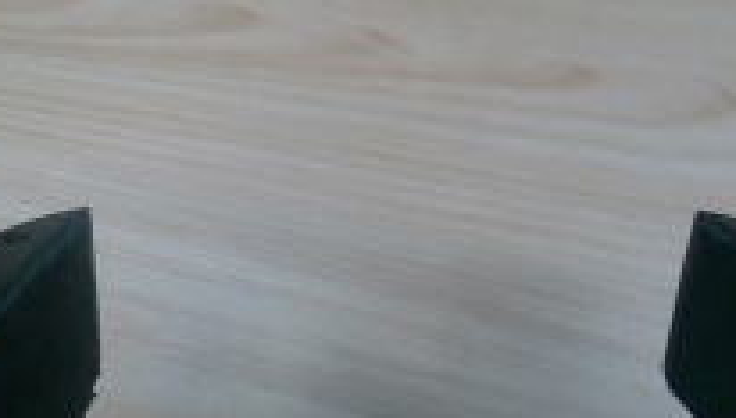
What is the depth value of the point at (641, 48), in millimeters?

Its depth is about 195 mm.

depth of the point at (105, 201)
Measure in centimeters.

It's 16.8 cm away.

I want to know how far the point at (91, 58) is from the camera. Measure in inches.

7.6 in.

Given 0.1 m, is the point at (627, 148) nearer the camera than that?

no

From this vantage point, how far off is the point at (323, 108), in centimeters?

Approximately 18.4 cm.

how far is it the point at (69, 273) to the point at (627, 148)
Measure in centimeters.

Estimated: 13.0 cm.

